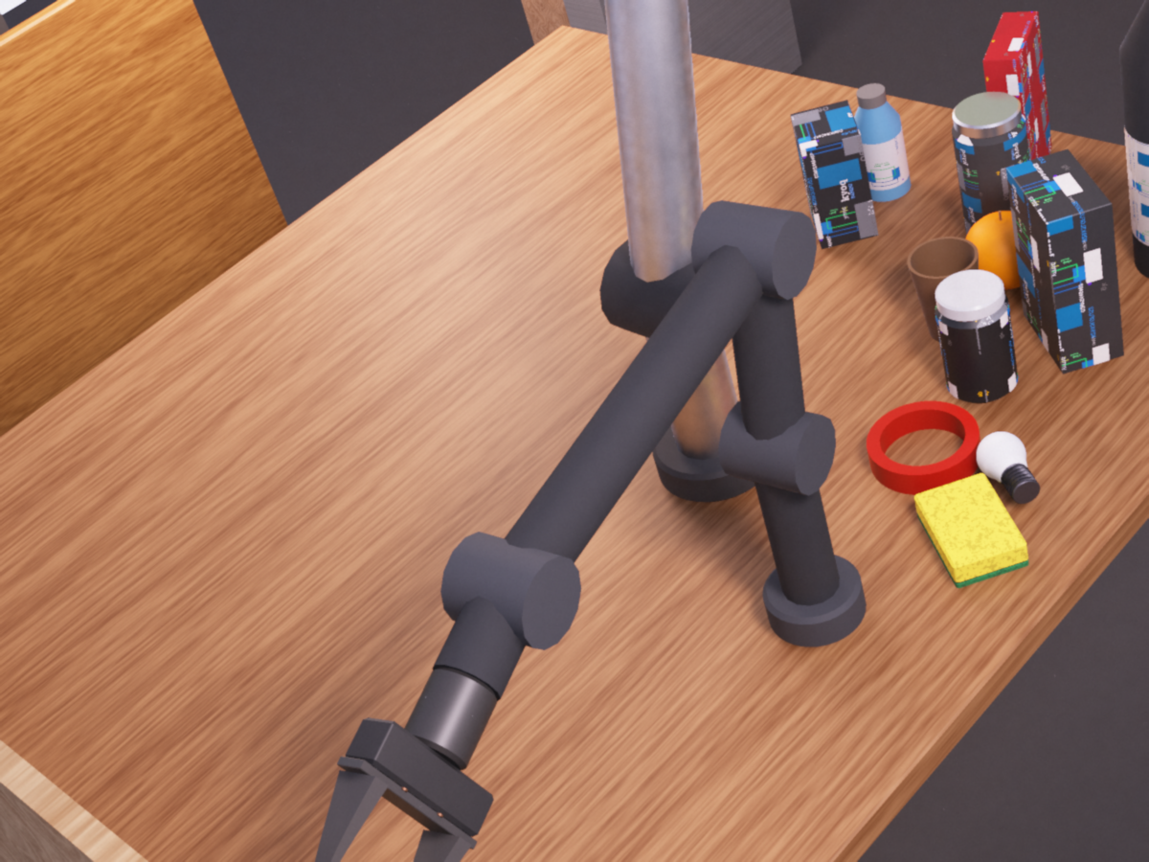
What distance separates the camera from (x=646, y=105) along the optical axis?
1438mm

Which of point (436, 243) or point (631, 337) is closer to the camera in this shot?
point (631, 337)

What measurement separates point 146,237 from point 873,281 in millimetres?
1663

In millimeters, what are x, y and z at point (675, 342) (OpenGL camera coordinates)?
(70, 61, -1236)

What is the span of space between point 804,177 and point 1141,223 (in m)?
0.361

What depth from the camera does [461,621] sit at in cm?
114.9

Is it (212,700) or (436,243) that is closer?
(212,700)

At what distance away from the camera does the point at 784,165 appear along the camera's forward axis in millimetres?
2046

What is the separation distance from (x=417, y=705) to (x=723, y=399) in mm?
566

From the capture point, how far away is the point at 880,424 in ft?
5.341

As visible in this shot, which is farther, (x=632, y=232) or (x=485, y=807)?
(x=632, y=232)

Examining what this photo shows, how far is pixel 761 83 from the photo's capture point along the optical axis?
220.0 cm

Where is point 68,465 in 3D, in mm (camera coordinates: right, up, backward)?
(-550, -38, -1950)

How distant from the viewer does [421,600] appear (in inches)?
64.61

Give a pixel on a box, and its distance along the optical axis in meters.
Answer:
(1067, 260), 1.576 meters

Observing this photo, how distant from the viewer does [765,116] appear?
7.016 ft

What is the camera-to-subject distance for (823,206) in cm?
186.7

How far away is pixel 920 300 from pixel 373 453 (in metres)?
0.567
